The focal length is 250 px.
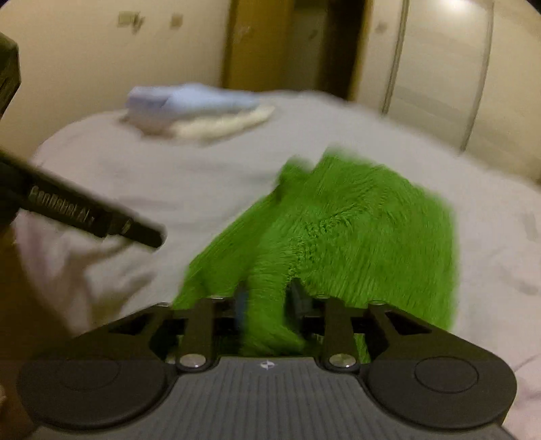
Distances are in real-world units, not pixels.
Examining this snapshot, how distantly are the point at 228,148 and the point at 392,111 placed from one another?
1.930 metres

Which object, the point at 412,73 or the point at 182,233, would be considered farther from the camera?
the point at 412,73

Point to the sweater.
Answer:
(355,237)

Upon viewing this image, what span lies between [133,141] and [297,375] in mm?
546

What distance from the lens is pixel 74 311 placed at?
0.163 meters

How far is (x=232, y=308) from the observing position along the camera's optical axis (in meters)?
0.098

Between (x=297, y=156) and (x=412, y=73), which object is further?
(x=412, y=73)

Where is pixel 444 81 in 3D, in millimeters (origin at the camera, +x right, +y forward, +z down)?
(1427, 1405, -1223)

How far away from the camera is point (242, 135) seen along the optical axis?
0.585 meters

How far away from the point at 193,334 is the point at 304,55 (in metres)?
3.461

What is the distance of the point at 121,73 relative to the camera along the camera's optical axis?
1.125m

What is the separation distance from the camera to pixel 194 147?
1.568 ft

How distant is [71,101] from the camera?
38.12 inches

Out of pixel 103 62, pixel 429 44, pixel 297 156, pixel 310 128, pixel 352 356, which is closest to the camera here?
pixel 352 356

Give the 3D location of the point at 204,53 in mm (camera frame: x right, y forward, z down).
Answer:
(-487, 1486, -1320)

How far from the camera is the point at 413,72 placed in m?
1.516

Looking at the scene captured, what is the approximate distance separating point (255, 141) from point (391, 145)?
51.0cm

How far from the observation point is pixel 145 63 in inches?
47.47
